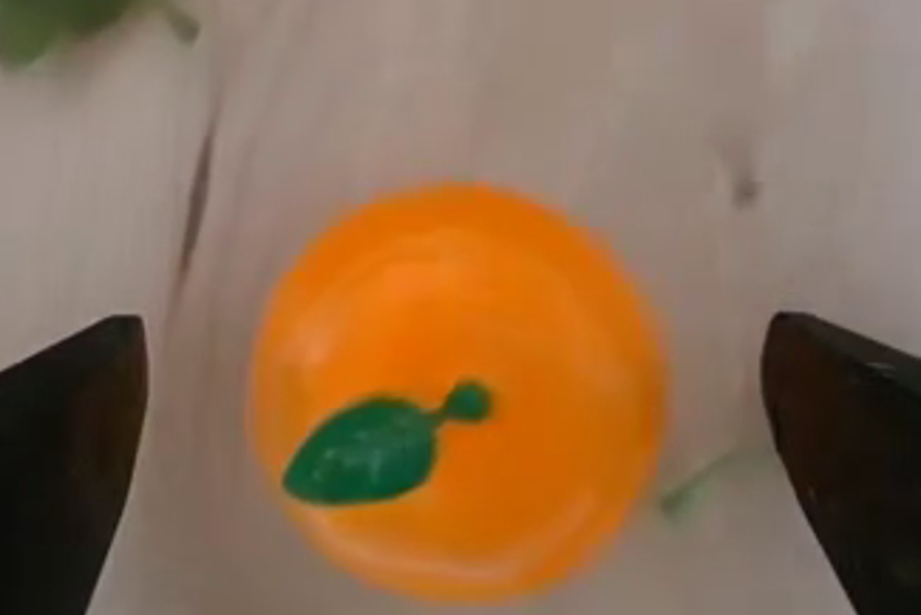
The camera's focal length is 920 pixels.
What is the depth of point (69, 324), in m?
0.14
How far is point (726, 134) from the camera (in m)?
0.15
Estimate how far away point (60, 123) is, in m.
0.14
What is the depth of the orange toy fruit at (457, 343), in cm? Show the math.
Actual size ≈ 4.8 cm
Opposite edges: (457, 185), (457, 599)
Size in pixels = 599 - 185 = 414 px
Distance from the camera = focal length × actual size / size in pixels = 920 × 4.8 / 414 = 10.7 cm
